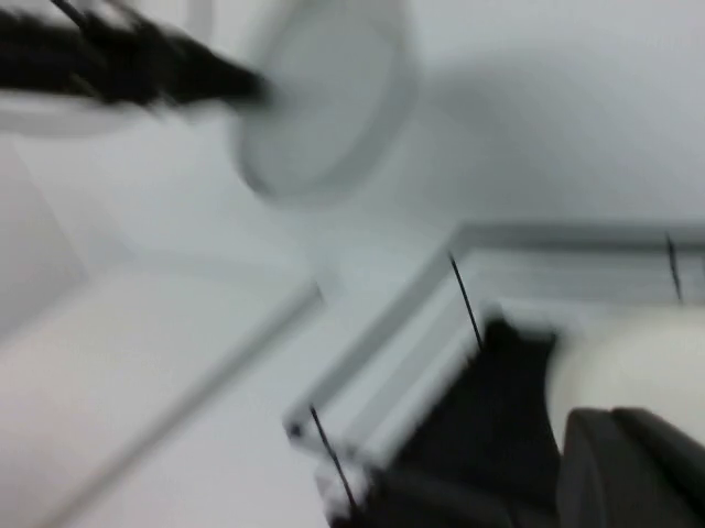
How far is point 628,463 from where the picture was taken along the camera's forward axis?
9.2 cm

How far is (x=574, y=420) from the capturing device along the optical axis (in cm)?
11.1

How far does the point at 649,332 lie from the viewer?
0.374m

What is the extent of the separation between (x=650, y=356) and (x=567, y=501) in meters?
0.290

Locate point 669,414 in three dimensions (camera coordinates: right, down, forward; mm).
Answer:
(176, 77, 361)

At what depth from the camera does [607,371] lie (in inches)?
14.95

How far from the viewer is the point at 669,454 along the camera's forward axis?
0.096 m

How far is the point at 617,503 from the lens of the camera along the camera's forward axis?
0.272 ft

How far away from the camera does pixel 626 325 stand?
0.382 metres

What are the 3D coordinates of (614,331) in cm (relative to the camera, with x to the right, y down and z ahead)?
(15.6, 3.5, 38.3)

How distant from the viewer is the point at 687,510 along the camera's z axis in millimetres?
82

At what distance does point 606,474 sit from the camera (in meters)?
0.091

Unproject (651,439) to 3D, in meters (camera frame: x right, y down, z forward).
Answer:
(0.046, 0.025, 0.100)
